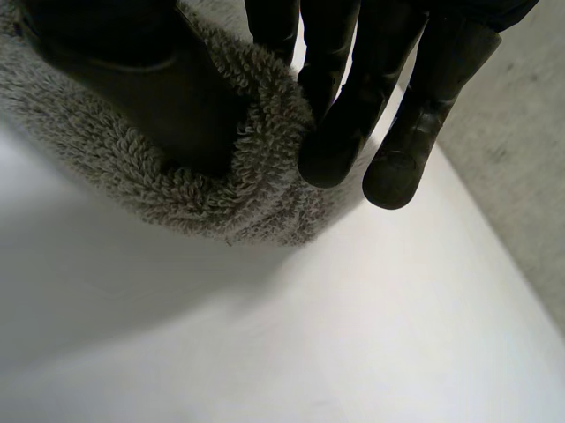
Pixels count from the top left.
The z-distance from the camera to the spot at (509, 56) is 0.547 meters.
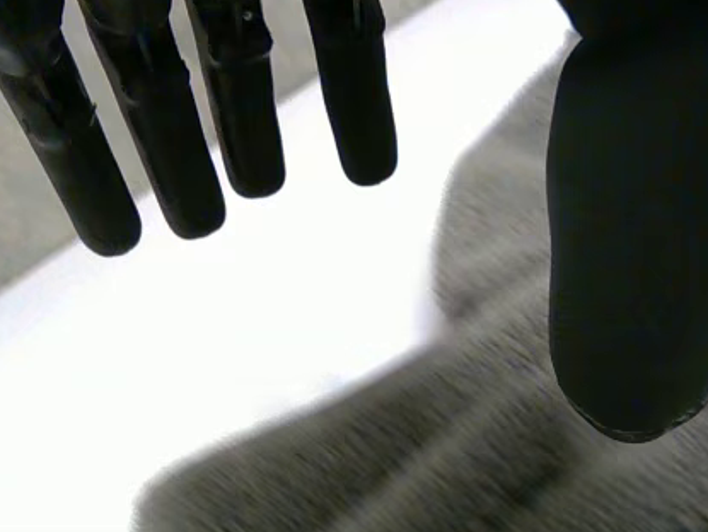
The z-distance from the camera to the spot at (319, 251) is 0.472 meters.
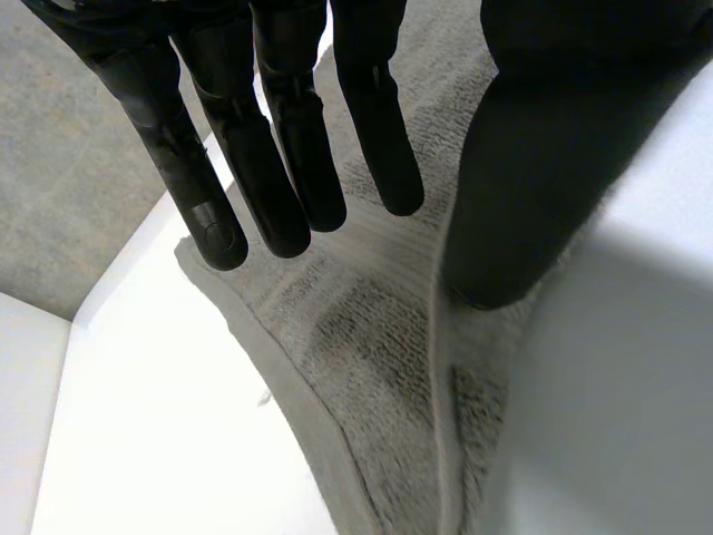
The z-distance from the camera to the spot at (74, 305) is 0.685 meters.
